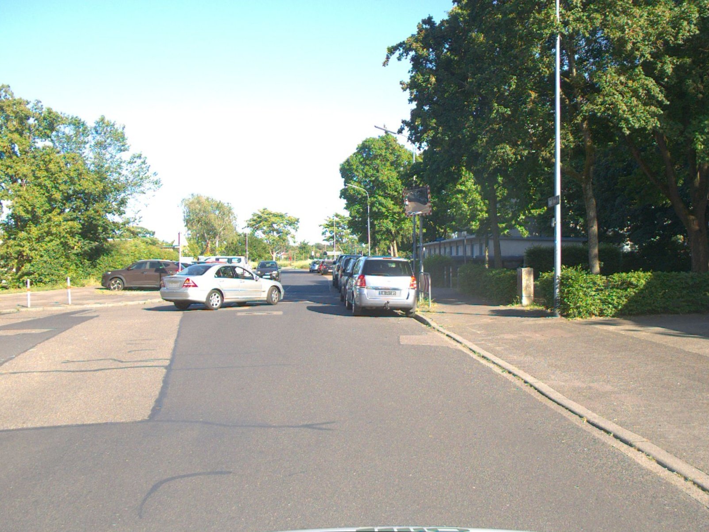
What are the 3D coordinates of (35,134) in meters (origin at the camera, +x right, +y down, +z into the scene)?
(-17.56, -6.93, 39.93)

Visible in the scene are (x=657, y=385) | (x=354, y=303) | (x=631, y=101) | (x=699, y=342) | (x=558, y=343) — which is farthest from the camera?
(x=354, y=303)

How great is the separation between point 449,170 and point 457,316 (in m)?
10.8

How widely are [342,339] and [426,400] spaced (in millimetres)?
5344

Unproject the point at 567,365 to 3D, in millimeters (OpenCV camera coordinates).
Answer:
(2836, 1262, 9443)

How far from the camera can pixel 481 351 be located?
10834 mm

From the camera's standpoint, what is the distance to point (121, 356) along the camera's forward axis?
35.3ft

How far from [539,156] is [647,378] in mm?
15417

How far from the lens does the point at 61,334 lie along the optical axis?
46.4 feet

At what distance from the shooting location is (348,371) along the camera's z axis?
909 centimetres

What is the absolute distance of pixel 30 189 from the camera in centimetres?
3623

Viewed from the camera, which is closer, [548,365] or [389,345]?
[548,365]

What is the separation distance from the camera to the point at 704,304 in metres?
16.7

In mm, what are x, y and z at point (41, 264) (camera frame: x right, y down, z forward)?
(-16274, -70, 37710)

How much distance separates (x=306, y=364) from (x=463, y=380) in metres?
2.24

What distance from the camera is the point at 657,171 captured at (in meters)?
28.4

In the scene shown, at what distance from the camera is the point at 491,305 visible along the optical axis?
19178 mm

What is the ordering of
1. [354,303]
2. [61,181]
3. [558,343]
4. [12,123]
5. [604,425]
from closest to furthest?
1. [604,425]
2. [558,343]
3. [354,303]
4. [12,123]
5. [61,181]

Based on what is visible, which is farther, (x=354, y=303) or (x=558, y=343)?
(x=354, y=303)

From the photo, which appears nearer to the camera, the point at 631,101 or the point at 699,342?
the point at 699,342

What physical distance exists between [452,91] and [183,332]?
10.8 meters

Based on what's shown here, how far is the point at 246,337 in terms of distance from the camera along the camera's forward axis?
508 inches

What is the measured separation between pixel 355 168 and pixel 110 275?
134ft
